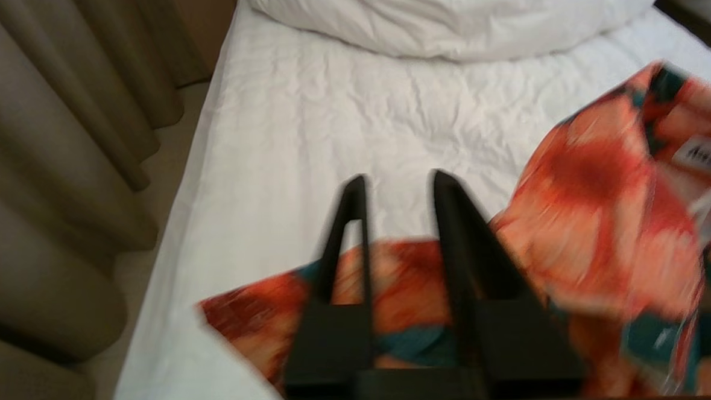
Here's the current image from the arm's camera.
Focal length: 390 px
From the lens, the point at (112,54) is about 1.451 metres away.
From the lens, the point at (448,6) is about 0.864 metres away.
From the lens, the point at (88,365) is about 1.045 metres away.
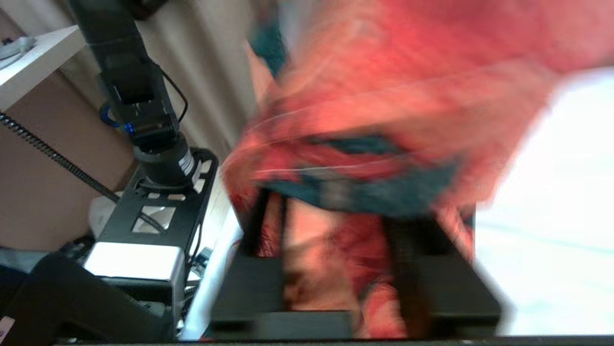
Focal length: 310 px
From the lens, the point at (538,238) is about 0.357 metres away.
From the lens, the point at (591,291) is about 0.311 metres away.
From the lens, the point at (499,270) is about 0.347 metres away.
